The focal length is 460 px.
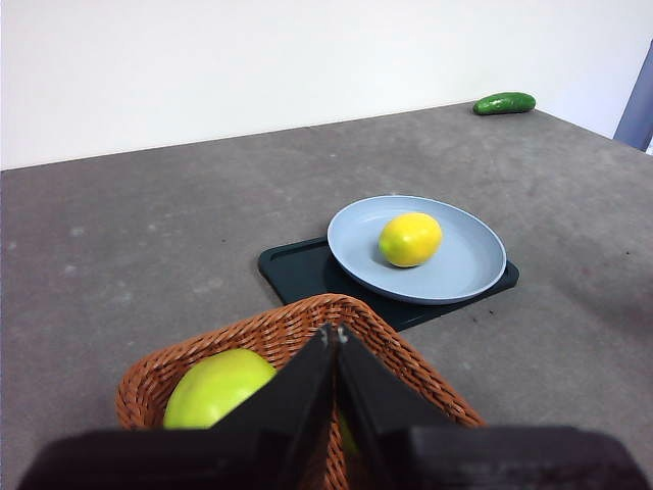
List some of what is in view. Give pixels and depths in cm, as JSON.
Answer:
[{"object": "basket", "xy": [378, 342], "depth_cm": 36.5}, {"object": "green cucumber", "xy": [505, 102], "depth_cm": 100.0}, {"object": "lemon", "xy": [410, 240], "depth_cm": 49.3}]

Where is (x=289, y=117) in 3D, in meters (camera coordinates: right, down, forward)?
(-0.082, -0.233, 0.846)

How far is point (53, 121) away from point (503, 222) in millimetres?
642

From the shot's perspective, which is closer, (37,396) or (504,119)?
(37,396)

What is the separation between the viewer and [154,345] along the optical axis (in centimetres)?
41.4

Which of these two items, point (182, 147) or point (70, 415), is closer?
point (70, 415)

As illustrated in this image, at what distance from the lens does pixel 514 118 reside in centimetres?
100.7

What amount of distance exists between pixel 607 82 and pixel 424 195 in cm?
91.9

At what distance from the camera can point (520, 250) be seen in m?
0.587

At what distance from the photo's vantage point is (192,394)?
281 mm

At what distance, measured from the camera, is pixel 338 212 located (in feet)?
1.868

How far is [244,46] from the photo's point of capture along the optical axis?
0.736 metres

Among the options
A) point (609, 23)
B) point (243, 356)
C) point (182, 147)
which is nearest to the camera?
point (243, 356)

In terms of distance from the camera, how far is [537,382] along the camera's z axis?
0.412m

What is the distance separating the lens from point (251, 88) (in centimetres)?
77.9

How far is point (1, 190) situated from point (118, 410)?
0.468 m

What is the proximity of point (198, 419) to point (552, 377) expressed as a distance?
31.2 cm

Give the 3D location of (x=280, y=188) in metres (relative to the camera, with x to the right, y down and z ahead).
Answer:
(-0.079, -0.083, 0.672)
